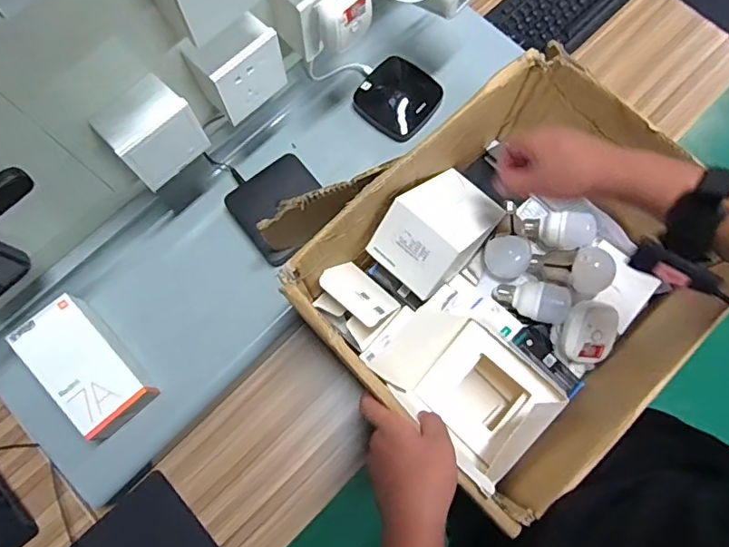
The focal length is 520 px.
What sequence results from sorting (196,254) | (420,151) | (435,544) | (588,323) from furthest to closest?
(196,254) → (588,323) → (420,151) → (435,544)

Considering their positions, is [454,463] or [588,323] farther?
[588,323]

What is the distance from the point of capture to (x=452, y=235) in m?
0.55

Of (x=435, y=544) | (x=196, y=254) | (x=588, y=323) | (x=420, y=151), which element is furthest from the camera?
(x=196, y=254)

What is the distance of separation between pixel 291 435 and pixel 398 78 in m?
0.53

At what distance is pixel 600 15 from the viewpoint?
84.5 centimetres

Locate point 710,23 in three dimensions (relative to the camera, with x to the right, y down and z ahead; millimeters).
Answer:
(582, -420, 857)

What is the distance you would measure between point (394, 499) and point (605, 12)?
837mm

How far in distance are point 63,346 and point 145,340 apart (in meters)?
0.11

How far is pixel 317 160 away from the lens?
749mm

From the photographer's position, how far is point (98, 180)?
61.8cm

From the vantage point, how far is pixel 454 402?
584 millimetres

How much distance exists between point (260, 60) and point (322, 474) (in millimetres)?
520

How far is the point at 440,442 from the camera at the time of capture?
17.24 inches

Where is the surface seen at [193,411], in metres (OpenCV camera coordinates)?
(-0.236, 0.191, 0.724)

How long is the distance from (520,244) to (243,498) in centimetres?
49.0

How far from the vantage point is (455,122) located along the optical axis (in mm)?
538

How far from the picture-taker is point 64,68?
0.49 metres

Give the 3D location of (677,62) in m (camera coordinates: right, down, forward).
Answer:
(0.524, -0.353, 0.853)

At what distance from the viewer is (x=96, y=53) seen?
49.4cm

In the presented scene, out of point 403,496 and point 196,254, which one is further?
point 196,254

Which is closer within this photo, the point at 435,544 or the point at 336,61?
the point at 435,544

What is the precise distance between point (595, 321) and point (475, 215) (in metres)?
0.20
